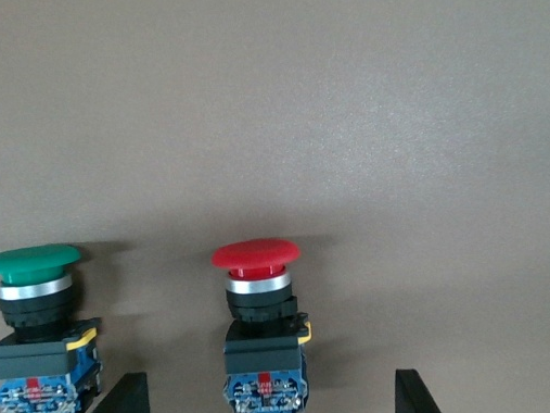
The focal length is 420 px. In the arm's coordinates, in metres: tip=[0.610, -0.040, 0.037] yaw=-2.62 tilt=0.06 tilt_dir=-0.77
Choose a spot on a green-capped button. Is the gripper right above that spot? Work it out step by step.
Green-capped button: at (27, 263)
Where the gripper would land: (275, 360)
Gap right in the image ≈ -0.105 m
Gap up in the image ≈ 0.044 m
Image right, in the arm's axes = (cos(yaw), sin(yaw)) = (cos(-2.62), sin(-2.62)) = (-0.867, -0.498)
Image up, in the arm's axes = (-sin(yaw), cos(yaw)) = (0.498, -0.867)
Move = gap right × image right + gap up × image up = -0.105 × (-0.867, -0.498) + 0.044 × (0.498, -0.867) = (0.113, 0.014) m
Target = tip + move = (0.610, -0.040) + (0.113, 0.014) = (0.723, -0.026) m
Length of the move = √(0.113² + 0.014²) = 0.114 m
Lined up (within 0.02 m)? 0.114 ≥ 0.02, so no
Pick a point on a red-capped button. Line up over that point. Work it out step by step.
Red-capped button: at (256, 254)
Where the gripper would land: (275, 360)
Gap right in the image ≈ -0.007 m
Gap up in the image ≈ 0.046 m
Image right, in the arm's axes = (cos(yaw), sin(yaw)) = (cos(-2.62), sin(-2.62)) = (-0.867, -0.498)
Image up, in the arm's axes = (-sin(yaw), cos(yaw)) = (0.498, -0.867)
Move = gap right × image right + gap up × image up = -0.007 × (-0.867, -0.498) + 0.046 × (0.498, -0.867) = (0.029, -0.036) m
Target = tip + move = (0.610, -0.040) + (0.029, -0.036) = (0.639, -0.076) m
Length of the move = √(0.029² + (-0.036)²) = 0.046 m
Lined up before the move (within 0.02 m)? 0.046 ≥ 0.02, so no
